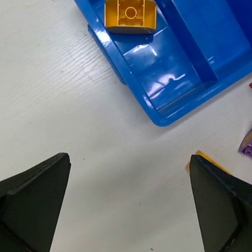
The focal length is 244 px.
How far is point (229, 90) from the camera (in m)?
0.345
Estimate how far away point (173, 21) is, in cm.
30.1
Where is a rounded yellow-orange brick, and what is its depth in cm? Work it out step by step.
Pixel: (130, 13)
Endpoints: (103, 14), (156, 16)
Apparent span = sqrt((156 - 103)^2 + (16 - 14)^2) = 53 px
Real span: about 6.5 cm
Depth = focal length * real span / apparent span = 244 * 6.5 / 53 = 29.9 cm
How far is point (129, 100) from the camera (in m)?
0.340
